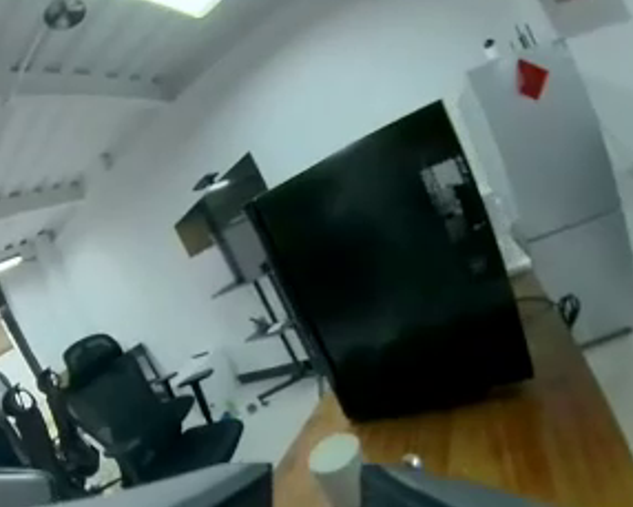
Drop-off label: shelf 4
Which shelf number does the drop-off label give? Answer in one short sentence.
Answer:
The label gives shelf 4.
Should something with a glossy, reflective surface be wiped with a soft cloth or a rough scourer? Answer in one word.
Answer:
Soft
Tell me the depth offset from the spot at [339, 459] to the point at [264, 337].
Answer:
roughly 6.5 feet
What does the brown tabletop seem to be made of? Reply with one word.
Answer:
Wood
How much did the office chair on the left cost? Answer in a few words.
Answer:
Can't tell from the photo.
